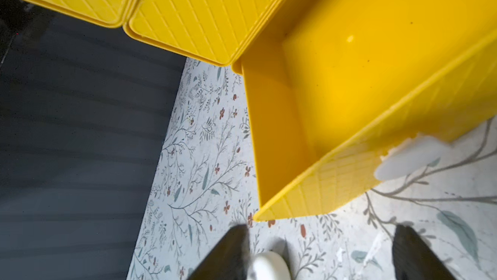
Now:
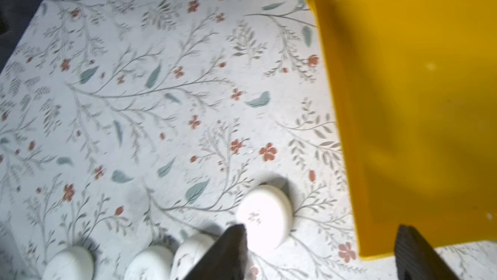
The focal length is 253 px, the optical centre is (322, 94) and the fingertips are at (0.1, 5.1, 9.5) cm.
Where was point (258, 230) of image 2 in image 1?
out of view
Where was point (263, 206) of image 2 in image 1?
[259, 277]
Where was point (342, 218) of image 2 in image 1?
[333, 274]
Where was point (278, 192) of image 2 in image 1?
[273, 258]
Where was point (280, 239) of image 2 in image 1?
out of view
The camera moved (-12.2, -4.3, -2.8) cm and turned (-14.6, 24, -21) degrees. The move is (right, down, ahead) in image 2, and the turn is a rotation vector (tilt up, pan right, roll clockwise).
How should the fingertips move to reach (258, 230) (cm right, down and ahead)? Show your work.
In image 1: out of view, so can't triangulate
Depth by eye: about 20.8 cm
Right of the camera: about -5.3 cm
Down from the camera: about 10.4 cm
Offset = (right, down, depth) - fingertips = (-5.3, 10.4, 20.8) - (0.1, 5.1, 9.5) = (-5.4, 5.3, 11.3) cm
Would the fingertips close on that exact spot? no
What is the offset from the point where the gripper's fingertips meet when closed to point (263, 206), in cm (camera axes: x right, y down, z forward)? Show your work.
In image 1: (259, 277)
Lens distortion: small
With the camera's turn undone = (259, 277) rotated by (14.6, -24, 21) degrees = (83, 170)
Parallax in x = 83 - 263 = -180 px
Pixels from centre = 83 - 322 = -239 px
Depth = (focal length * move right - pixels from centre * move ahead) / parallax = (253 * (-12.2) - (-239) * (-2.8)) / (-180) = (-3086.6 - 669.2) / (-180) = -3755.8 / (-180) = 20.9 cm
Right of the camera: about -4.9 cm
Down from the camera: about 8.6 cm
Offset = (right, down, depth) - fingertips = (-4.9, 8.6, 20.9) - (0.1, 5.1, 9.5) = (-5.0, 3.5, 11.4) cm
Would the fingertips close on that exact spot? no
